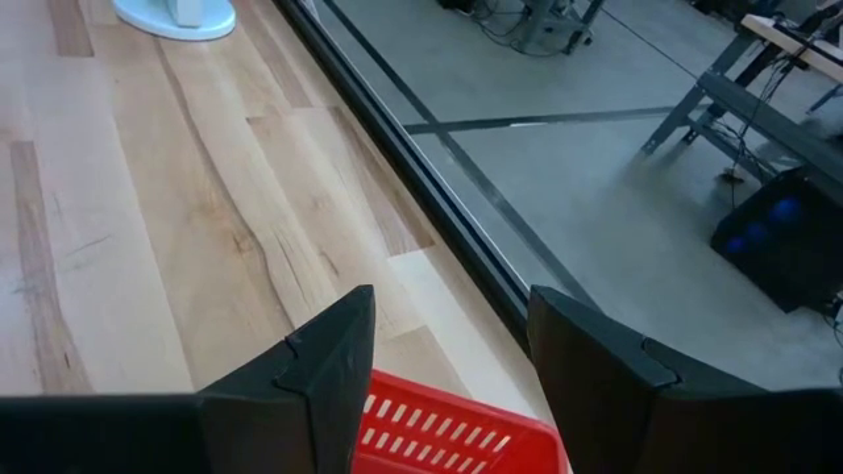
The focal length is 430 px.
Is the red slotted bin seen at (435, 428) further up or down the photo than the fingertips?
down
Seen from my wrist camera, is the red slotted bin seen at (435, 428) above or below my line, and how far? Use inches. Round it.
down by 4 in
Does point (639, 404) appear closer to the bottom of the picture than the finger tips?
yes
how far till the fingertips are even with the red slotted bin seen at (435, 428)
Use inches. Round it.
2 in
